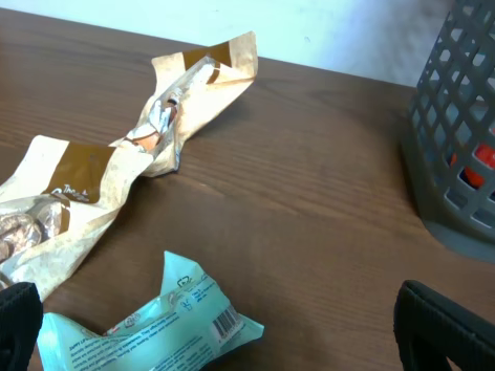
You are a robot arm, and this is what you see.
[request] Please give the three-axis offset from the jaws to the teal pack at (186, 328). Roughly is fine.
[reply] left: 1 cm; down: 8 cm; forward: 6 cm
